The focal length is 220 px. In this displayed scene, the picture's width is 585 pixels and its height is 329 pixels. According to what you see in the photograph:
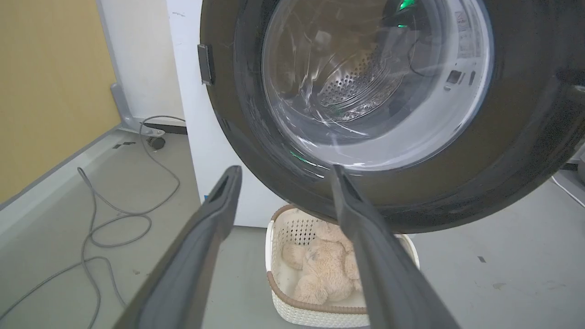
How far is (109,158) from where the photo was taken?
917mm

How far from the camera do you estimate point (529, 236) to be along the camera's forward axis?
2.388 feet

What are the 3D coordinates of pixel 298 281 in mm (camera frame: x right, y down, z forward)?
(17, 274, 494)

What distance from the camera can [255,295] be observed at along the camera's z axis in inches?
20.64

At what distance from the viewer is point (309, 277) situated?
0.486m

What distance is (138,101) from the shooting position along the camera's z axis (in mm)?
1001

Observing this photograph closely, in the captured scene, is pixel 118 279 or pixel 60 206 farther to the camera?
pixel 60 206

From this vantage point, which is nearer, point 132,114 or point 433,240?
point 433,240

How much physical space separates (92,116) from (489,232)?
4.939ft

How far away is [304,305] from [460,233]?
643mm

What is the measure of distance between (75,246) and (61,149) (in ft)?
1.196

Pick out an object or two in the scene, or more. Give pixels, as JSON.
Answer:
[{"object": "door", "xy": [365, 91]}]

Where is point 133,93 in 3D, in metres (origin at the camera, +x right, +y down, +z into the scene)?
(-0.702, -0.293, 0.979)

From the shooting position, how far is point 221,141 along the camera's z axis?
1.578 ft

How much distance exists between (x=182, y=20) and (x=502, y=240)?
1.071 metres

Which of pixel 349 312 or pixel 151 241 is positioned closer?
pixel 349 312

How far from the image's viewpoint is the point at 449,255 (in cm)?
65.3

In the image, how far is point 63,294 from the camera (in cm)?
48.6
